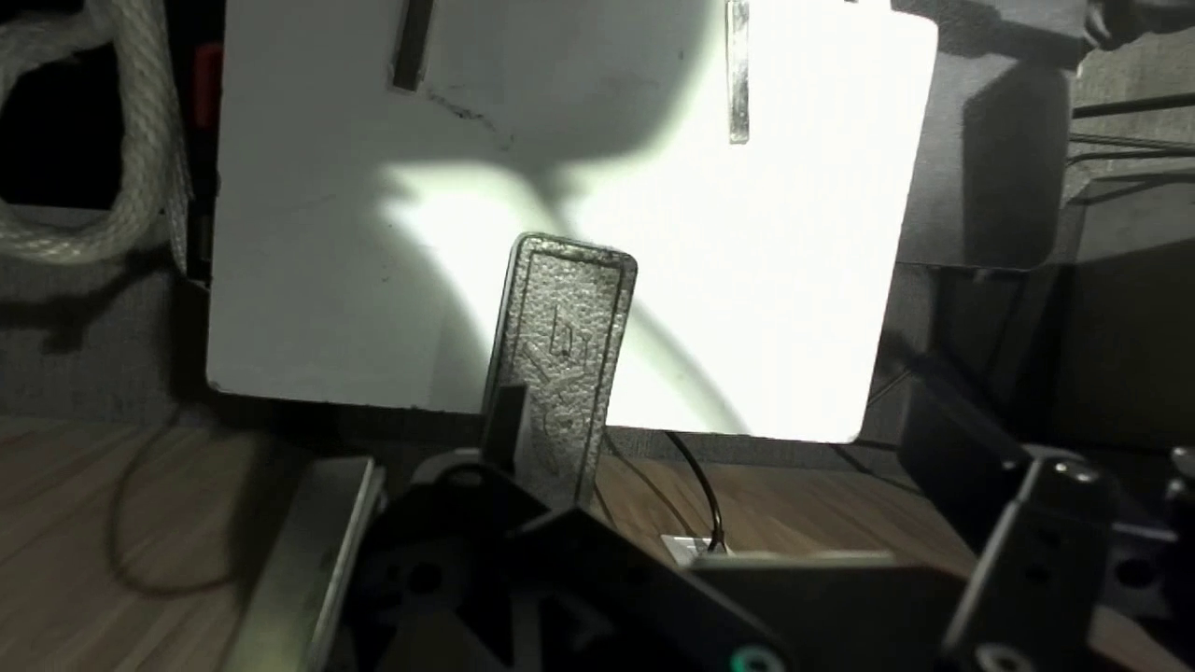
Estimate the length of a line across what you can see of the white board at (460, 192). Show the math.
Real size ≈ 29.4 cm
Opposite edges: (220, 173), (899, 227)
Apparent size = √((899 − 220)² + (227 − 173)²) = 681 px
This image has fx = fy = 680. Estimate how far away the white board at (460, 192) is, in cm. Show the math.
Depth = focal length × real size / apparent size = 680 × 29.4 / 681 = 29.4 cm
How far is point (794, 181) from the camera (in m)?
0.305
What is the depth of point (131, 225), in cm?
30.0
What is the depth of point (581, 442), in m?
0.278
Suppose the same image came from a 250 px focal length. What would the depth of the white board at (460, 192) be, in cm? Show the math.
Depth = focal length × real size / apparent size = 250 × 29.4 / 681 = 10.8 cm
